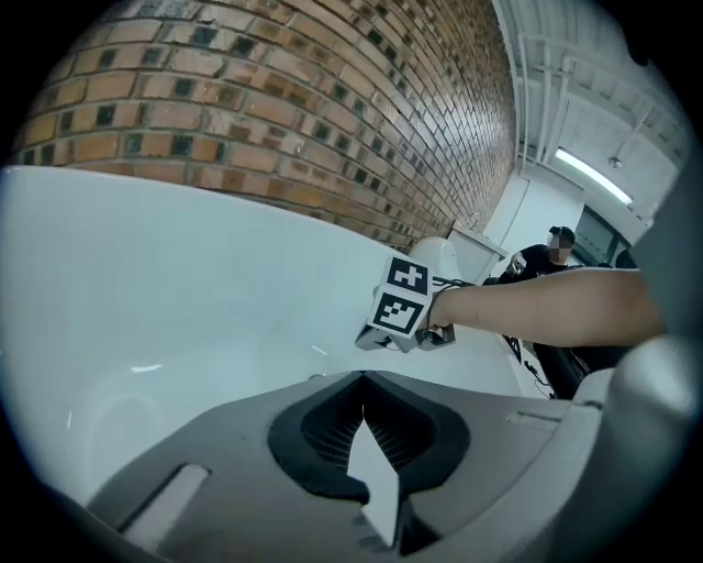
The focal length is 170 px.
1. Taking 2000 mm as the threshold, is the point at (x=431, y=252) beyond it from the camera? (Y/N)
N
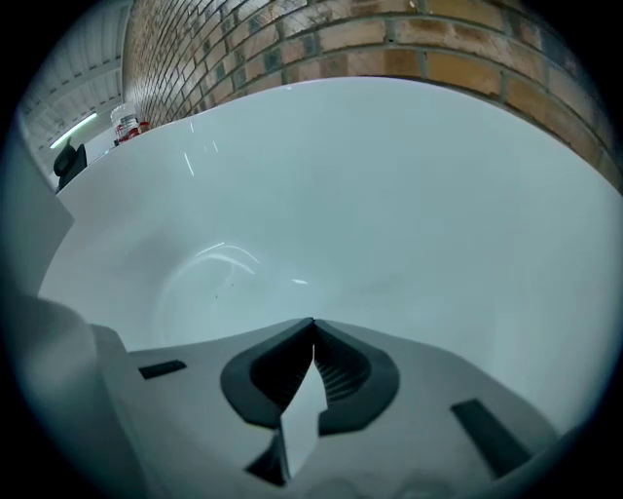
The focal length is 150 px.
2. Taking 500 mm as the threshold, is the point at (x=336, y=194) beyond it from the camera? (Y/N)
N
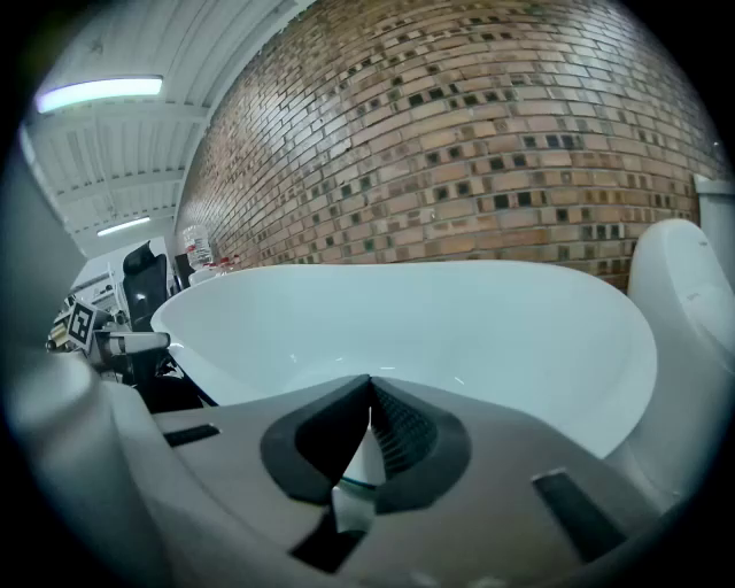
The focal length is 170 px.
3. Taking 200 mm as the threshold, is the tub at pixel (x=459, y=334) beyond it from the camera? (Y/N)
Y
